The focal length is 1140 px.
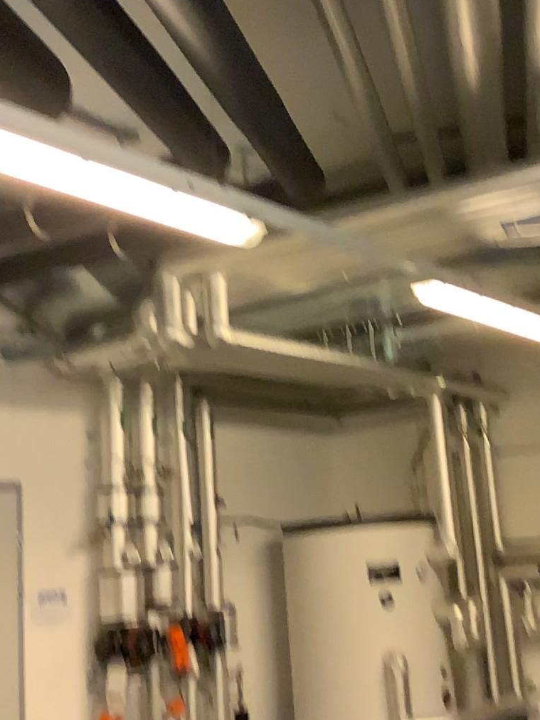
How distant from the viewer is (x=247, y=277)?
16.3ft

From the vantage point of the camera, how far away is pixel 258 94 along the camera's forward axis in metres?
3.32

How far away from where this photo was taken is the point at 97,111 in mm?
3027

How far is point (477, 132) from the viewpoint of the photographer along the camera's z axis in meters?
4.36

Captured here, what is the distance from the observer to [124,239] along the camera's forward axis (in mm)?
4569

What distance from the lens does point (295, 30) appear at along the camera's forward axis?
13.0 ft

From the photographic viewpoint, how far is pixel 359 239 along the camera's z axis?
15.7 ft

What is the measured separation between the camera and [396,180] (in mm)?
4552

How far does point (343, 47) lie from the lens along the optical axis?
3692mm
